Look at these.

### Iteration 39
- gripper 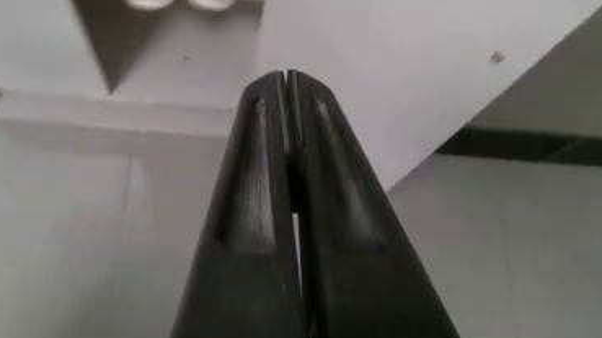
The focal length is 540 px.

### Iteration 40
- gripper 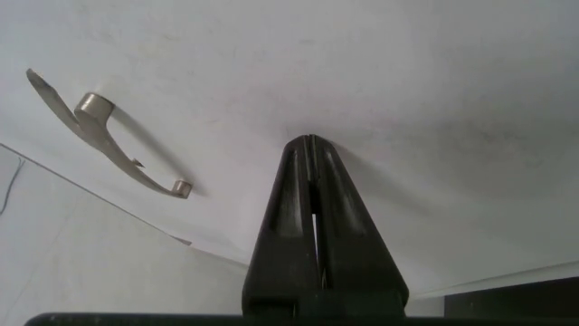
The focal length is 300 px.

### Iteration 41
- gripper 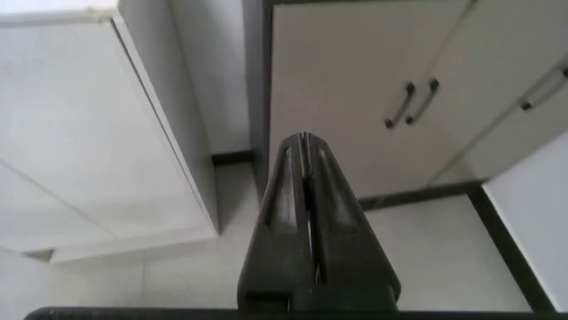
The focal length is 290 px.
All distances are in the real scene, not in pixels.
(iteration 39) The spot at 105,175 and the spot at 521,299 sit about 803 millimeters from each other.
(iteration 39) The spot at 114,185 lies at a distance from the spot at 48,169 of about 131 millimeters.
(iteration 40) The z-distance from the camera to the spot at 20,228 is 955 millimeters.
